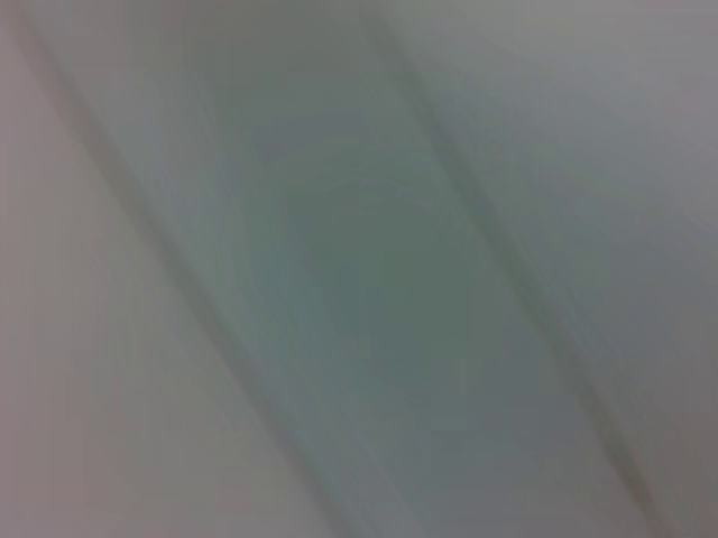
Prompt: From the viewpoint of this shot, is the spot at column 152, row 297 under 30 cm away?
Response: No.

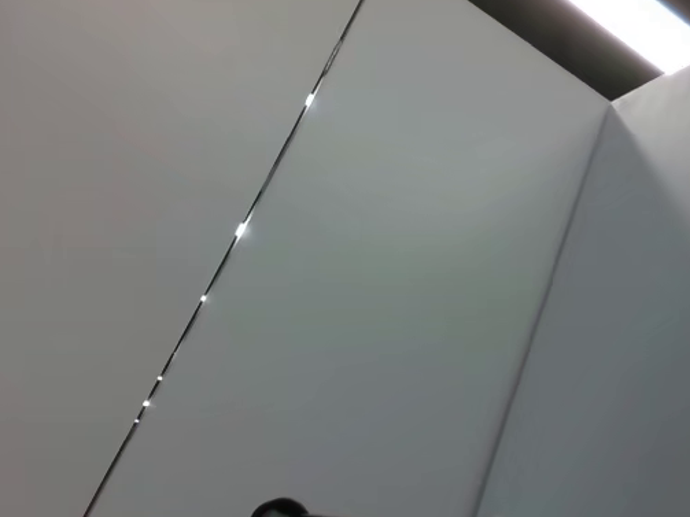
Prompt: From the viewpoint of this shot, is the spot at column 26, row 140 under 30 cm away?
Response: No.

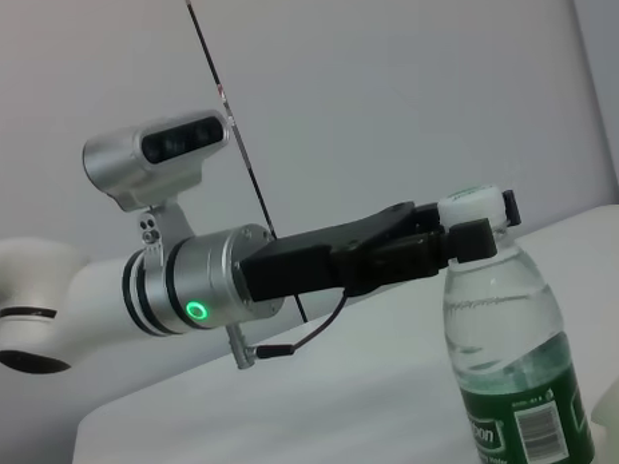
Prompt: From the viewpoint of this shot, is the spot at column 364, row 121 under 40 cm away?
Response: No.

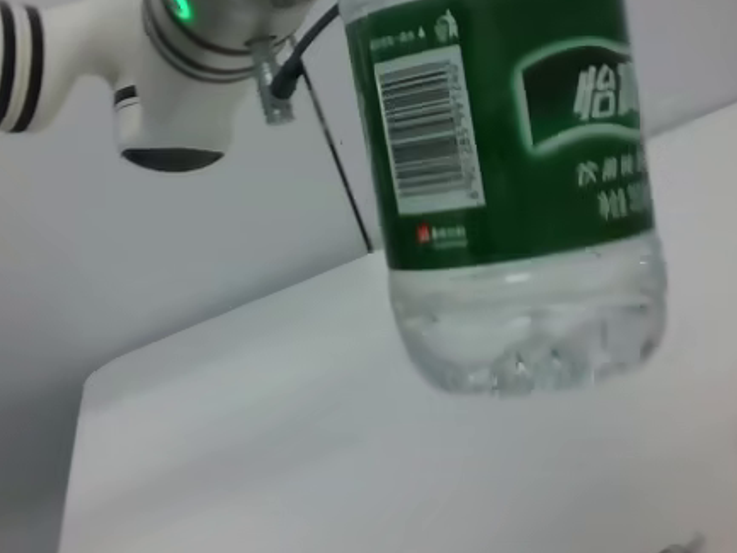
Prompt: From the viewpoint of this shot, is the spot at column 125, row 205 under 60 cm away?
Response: No.

